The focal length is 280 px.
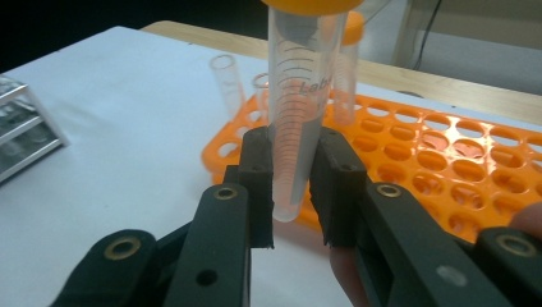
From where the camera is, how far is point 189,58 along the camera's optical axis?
16.92 inches

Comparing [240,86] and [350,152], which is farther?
[240,86]

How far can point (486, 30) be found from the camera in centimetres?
116.3

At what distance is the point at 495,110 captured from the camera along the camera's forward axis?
0.332 m

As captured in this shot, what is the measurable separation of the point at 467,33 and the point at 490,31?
7.9cm

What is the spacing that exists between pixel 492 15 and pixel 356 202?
1.478 meters

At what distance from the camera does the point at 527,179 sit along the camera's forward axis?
174mm

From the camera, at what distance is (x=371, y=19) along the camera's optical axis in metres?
2.348

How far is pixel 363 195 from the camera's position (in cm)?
7.7

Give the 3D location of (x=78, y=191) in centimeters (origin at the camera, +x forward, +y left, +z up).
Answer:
(25.2, 17.5, -3.5)

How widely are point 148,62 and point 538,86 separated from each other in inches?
73.65

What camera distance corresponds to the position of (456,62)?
5.362 ft

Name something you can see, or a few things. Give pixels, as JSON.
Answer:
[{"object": "orange cap", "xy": [312, 5]}]

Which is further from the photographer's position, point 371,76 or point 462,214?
point 371,76

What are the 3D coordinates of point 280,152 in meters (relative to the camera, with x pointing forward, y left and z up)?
(0.088, -0.003, 0.000)

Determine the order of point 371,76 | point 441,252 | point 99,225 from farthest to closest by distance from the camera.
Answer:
point 371,76 → point 99,225 → point 441,252

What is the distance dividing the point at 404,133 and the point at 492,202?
72 millimetres

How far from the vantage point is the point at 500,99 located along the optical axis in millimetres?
348
